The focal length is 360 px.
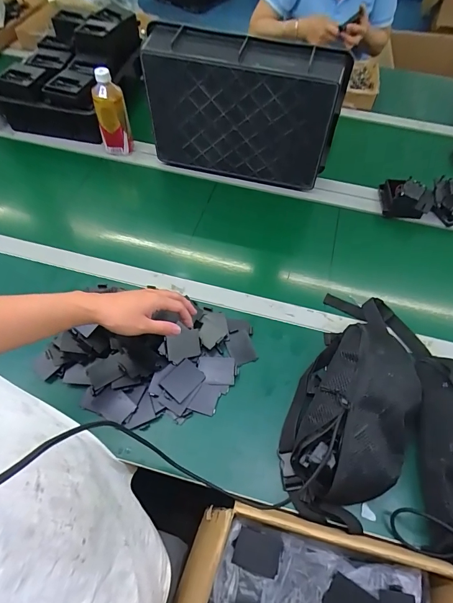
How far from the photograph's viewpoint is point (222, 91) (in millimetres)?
702

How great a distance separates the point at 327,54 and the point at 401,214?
372 millimetres

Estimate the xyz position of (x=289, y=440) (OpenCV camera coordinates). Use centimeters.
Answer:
(9.6, 20.8, 53.7)

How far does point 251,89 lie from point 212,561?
76.4cm

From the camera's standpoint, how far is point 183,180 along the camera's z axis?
915 millimetres

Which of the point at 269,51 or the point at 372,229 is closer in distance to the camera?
the point at 269,51

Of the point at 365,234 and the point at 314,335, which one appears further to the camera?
the point at 365,234

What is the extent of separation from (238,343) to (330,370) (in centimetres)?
16.5

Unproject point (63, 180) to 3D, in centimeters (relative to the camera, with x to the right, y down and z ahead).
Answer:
(-46.2, -34.5, 105.3)

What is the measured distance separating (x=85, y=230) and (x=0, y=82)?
433 mm

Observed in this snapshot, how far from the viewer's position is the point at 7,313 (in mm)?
430

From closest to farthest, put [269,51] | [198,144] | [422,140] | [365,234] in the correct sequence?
[269,51], [198,144], [365,234], [422,140]

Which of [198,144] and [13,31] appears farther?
[13,31]

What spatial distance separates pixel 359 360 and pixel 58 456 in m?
0.43

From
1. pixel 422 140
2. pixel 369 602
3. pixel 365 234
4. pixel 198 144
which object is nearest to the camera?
pixel 369 602

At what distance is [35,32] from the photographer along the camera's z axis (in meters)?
1.29

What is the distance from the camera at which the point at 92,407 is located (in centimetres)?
57.9

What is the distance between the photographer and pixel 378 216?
0.86m

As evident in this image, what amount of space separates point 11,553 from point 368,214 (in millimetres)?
869

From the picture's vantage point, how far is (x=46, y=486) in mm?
316

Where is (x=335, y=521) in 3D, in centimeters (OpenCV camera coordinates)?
(15.2, 30.8, 49.8)

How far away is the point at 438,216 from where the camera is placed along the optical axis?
2.686ft

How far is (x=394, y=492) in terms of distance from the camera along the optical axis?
0.52 m
